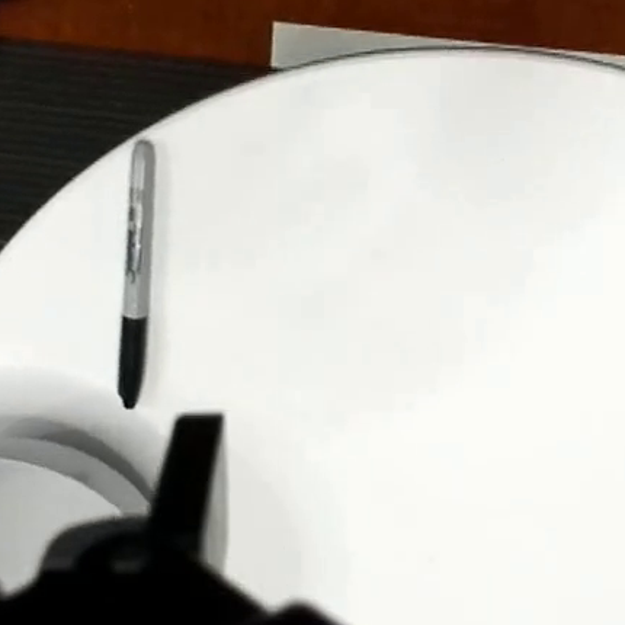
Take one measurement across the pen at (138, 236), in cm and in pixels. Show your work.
Actual span ≈ 13.8 cm
Endpoints: (130, 407), (144, 140)
Apparent span = sqrt((144 - 130)^2 + (407 - 140)^2) = 267 px
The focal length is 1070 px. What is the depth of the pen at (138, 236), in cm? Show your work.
Depth = focal length * actual span / apparent span = 1070 * 13.8 / 267 = 55.3 cm
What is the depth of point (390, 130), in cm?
49.7
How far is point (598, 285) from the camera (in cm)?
51.5
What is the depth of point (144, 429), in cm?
56.8
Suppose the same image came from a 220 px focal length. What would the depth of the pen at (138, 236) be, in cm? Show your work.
Depth = focal length * actual span / apparent span = 220 * 13.8 / 267 = 11.4 cm
